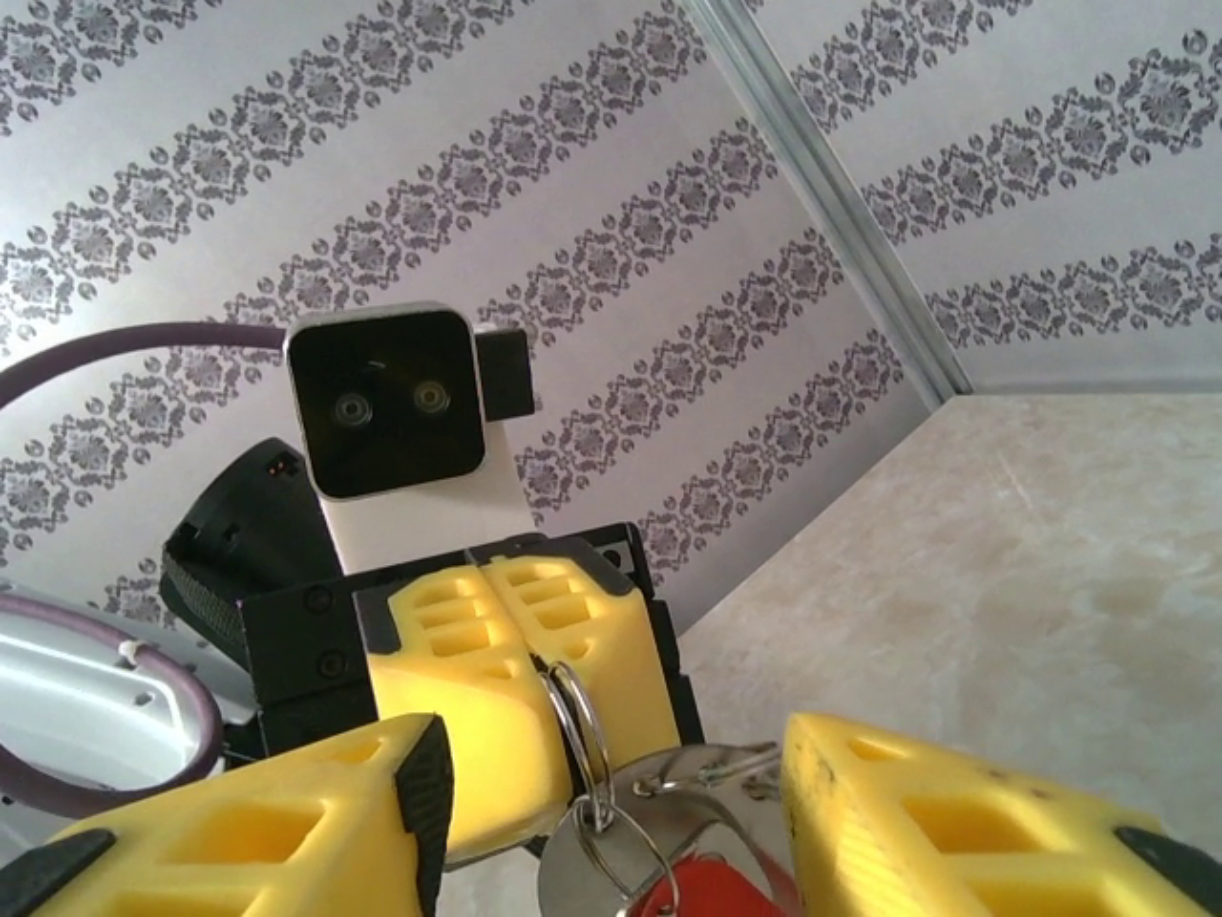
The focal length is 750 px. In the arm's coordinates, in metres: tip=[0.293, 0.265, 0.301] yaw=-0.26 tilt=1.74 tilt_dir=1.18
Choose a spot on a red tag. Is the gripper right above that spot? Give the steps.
Red tag: pixel (715, 889)
Spot straight below the gripper: (699, 853)
Error right in the image ~ -0.002 m
Error up in the image ~ -0.001 m
Image right, in the arm's axes = (cos(yaw), sin(yaw)) = (cos(-0.26), sin(-0.26)) = (0.966, -0.257)
Image up, in the arm's axes = (-sin(yaw), cos(yaw)) = (0.257, 0.966)
Move = error right * image right + error up * image up = -0.002 * (0.966, -0.257) + (-0.001) * (0.257, 0.966) = (-0.002, 0.000) m
Goal = tip + move = (0.293, 0.265) + (-0.002, 0.000) = (0.291, 0.265) m
Length of the move = sqrt((-0.002)**2 + 0.000**2) = 0.002 m
Lined up (within 0.02 m)? 0.002 < 0.02, so yes
